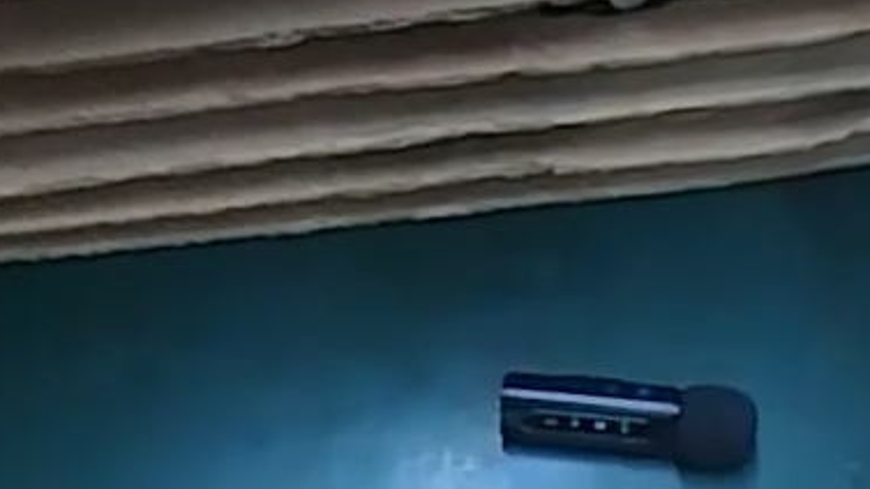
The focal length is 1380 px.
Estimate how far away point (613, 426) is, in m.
0.339
